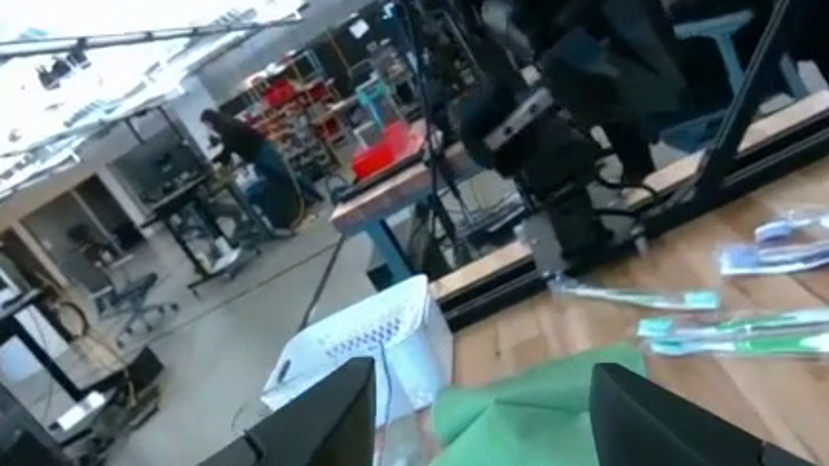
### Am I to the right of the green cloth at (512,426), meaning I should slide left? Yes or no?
no

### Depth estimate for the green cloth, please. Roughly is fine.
0.48 metres

